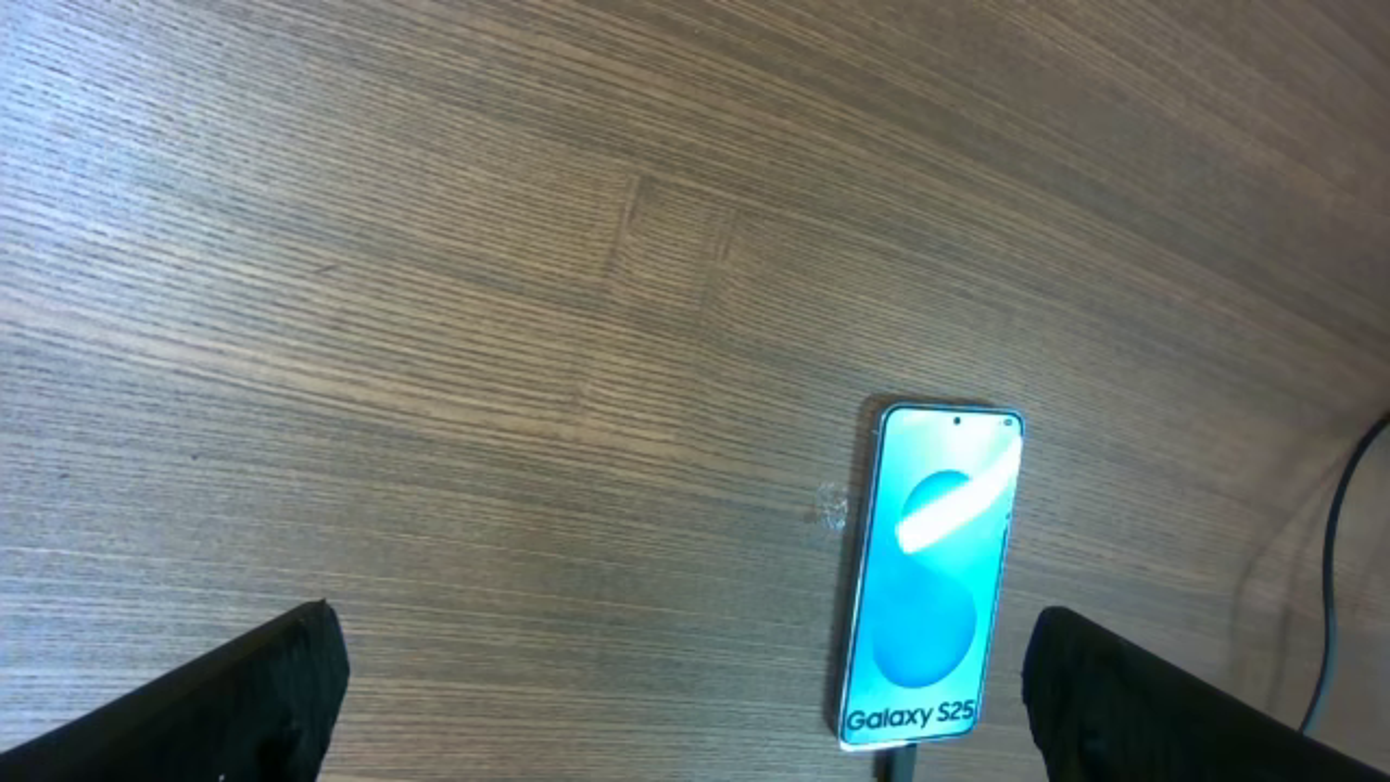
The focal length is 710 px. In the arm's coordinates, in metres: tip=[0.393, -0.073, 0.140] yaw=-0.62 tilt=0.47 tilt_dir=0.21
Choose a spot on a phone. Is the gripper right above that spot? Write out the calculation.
Phone: pixel (948, 452)
Where the gripper would land: (546, 442)
Gap right in the picture ≈ 0.159 m
Gap up in the picture ≈ -0.012 m
Picture right, in the arm's axes = (cos(yaw), sin(yaw)) = (cos(-0.62), sin(-0.62)) = (0.814, -0.581)
Picture up, in the arm's axes = (-sin(yaw), cos(yaw)) = (0.581, 0.814)
Move = gap right × picture right + gap up × picture up = 0.159 × (0.814, -0.581) + (-0.012) × (0.581, 0.814) = (0.122, -0.102) m
Goal = tip + move = (0.393, -0.073) + (0.122, -0.102) = (0.515, -0.175) m
Distance to move = √(0.122² + (-0.102)²) = 0.159 m
Lined up (within 0.02 m)? 0.159 ≥ 0.02, so no
